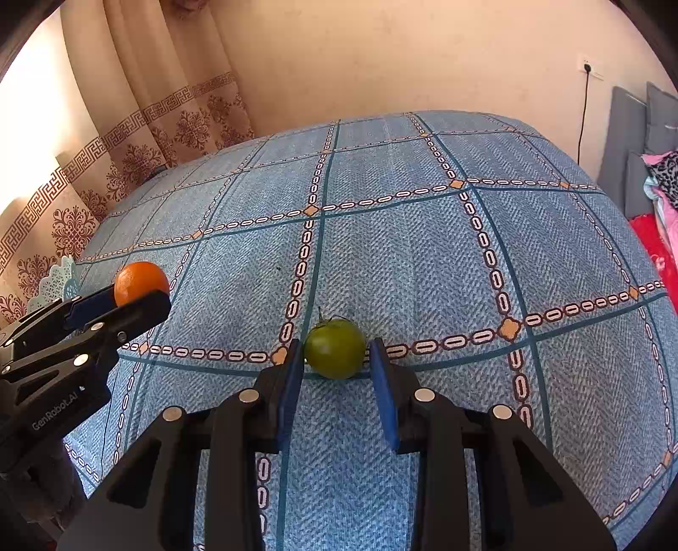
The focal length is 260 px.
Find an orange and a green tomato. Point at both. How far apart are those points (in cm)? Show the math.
Orange: pixel (140, 278), depth ≈ 11.7 cm
Green tomato: pixel (335, 345), depth ≈ 10.8 cm
Gap across the image ≈ 11.4 cm
Depth gap = 11.7 − 10.8 = 0.9 cm
Total distance = √(gap across the image² + depth gap²) = √(11.4² + 0.9²) = 11.4 cm
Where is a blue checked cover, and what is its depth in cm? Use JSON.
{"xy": [462, 240], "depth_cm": 16.1}
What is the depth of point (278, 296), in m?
0.17
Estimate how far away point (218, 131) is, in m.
0.86
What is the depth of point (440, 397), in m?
0.07
